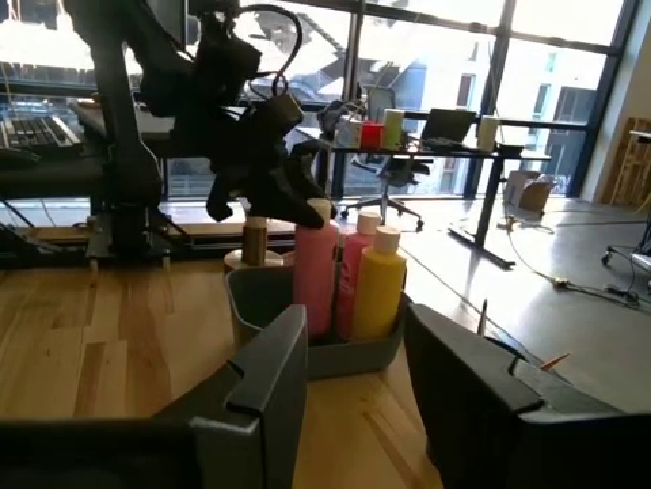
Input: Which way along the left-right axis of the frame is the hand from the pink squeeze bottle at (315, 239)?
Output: Right
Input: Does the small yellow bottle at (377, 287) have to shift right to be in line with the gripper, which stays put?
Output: No
